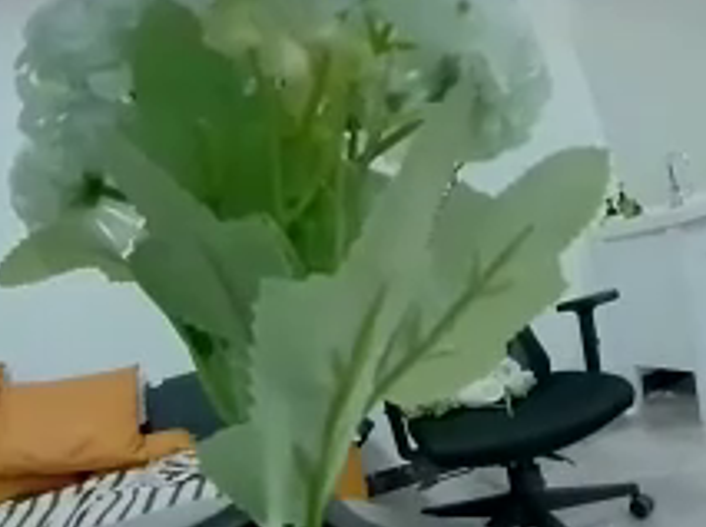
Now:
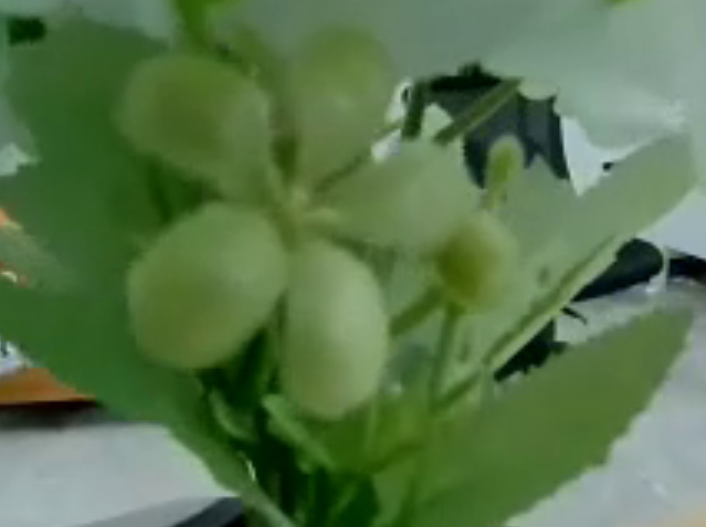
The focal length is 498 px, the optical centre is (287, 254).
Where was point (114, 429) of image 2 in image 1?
out of view
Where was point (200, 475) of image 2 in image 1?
out of view
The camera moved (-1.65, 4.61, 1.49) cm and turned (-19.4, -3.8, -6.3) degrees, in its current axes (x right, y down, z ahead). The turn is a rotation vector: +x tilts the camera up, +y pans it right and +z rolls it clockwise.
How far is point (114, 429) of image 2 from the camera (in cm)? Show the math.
In image 1: out of view, so can't triangulate
Estimated depth ≈ 148.2 cm
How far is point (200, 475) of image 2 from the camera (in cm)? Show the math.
In image 1: out of view, so can't triangulate
Estimated depth ≈ 122.2 cm
